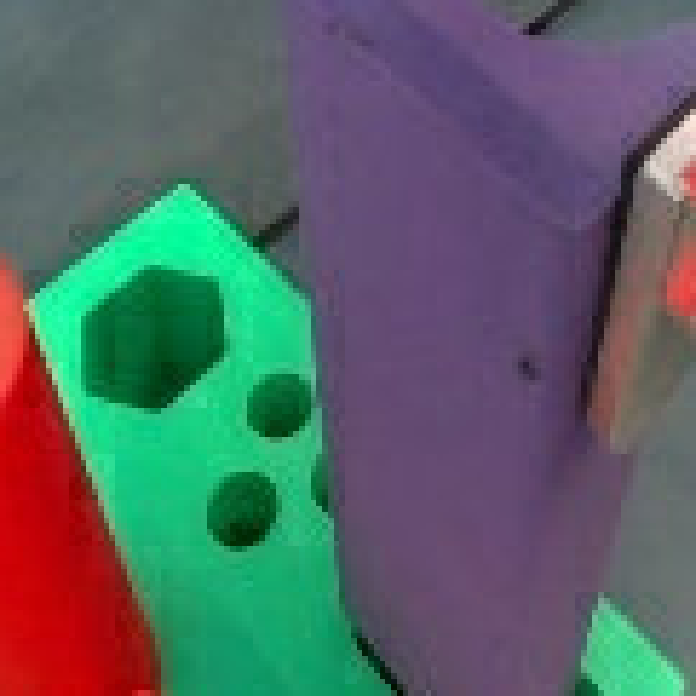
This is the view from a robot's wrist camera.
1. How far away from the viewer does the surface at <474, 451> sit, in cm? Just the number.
15.0
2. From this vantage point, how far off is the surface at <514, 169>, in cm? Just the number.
11.4
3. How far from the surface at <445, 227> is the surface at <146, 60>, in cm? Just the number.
27.9
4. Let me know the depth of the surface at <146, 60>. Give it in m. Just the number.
0.380
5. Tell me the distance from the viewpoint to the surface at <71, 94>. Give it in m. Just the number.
0.367
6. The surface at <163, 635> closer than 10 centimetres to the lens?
No
